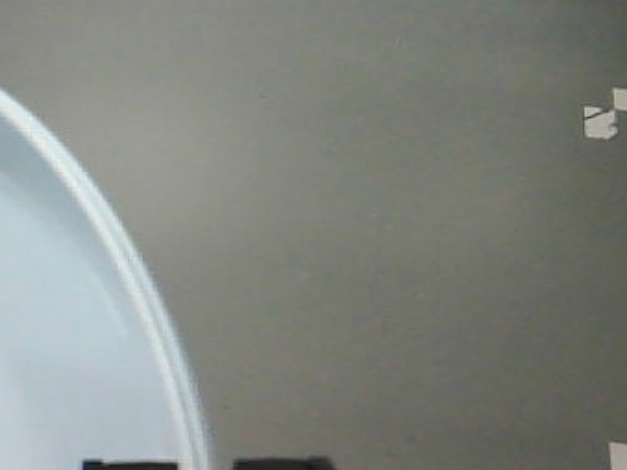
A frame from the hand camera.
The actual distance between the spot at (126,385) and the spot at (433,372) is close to 115.8 cm.
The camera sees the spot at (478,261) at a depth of 137.1 cm.
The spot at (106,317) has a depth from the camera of 14.8 cm.
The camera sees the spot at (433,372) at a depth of 127.8 cm.
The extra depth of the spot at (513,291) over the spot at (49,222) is 119.3 cm.
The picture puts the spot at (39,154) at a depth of 13.9 cm.
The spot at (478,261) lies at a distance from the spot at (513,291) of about 6.5 cm.
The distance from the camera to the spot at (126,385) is 14.8 cm.
